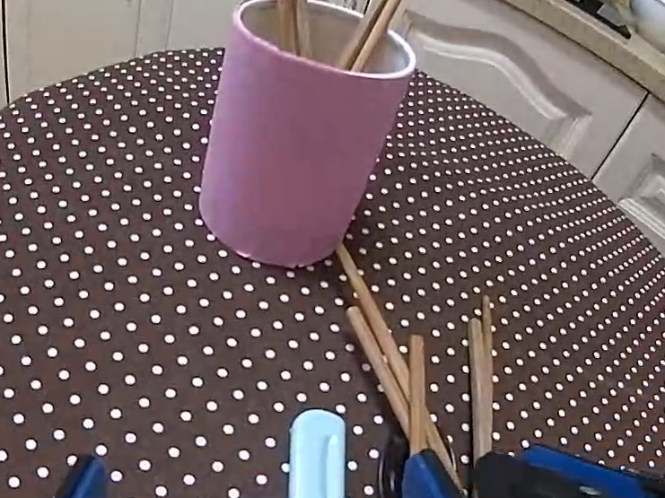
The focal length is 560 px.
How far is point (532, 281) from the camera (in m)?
0.312
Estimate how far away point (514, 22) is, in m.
0.600
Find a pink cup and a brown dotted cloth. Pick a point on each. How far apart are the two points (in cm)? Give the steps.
Pink cup: at (301, 128), depth ≈ 21.2 cm
Brown dotted cloth: at (47, 307), depth ≈ 23.2 cm
Offset across the image ≈ 13.0 cm
Depth offset = 23.2 - 21.2 = 2.0 cm
Straight-line distance = sqrt(offset across the image^2 + depth offset^2) = sqrt(13.0^2 + 2.0^2) = 13.2 cm
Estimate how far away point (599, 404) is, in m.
0.264
